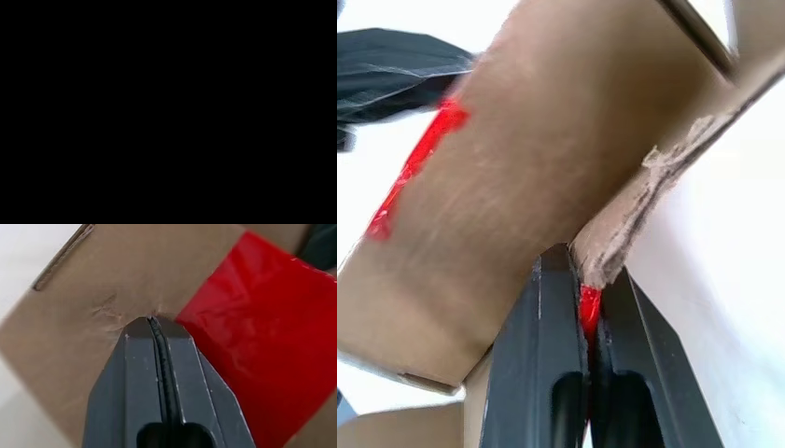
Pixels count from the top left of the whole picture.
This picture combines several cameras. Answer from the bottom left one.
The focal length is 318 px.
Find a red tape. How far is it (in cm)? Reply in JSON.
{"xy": [273, 321], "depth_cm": 9.1}
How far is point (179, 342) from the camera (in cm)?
7.5
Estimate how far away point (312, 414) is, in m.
0.083
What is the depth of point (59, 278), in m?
0.117
